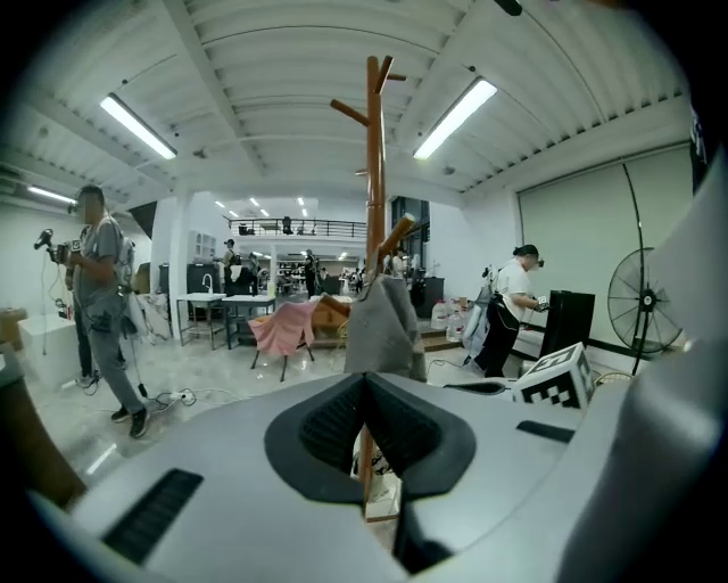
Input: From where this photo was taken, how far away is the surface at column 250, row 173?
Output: 245.5 centimeters
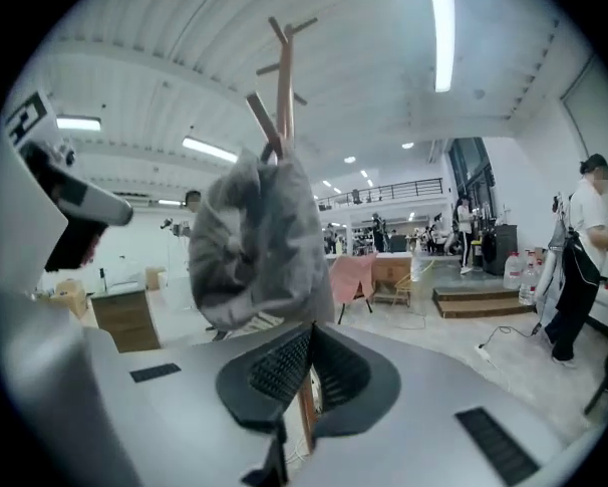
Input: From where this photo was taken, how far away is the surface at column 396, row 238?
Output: 363.7 centimeters
